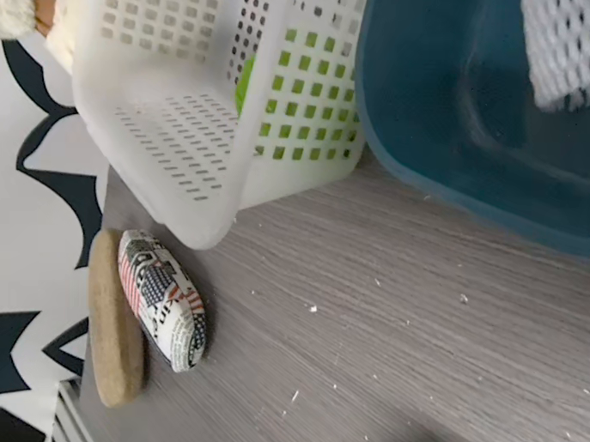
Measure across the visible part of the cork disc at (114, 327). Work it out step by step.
Real span: about 15.8 cm
Opposite edges: (98, 232), (127, 402)
Apparent span = sqrt((127 - 98)^2 + (402 - 232)^2) = 172 px
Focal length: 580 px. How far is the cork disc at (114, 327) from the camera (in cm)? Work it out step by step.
Depth = focal length * real span / apparent span = 580 * 15.8 / 172 = 53.3 cm
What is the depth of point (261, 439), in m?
0.417
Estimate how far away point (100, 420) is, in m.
0.660
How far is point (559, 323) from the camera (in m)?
0.251
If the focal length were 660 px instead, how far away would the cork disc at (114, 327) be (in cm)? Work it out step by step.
Depth = focal length * real span / apparent span = 660 * 15.8 / 172 = 60.6 cm
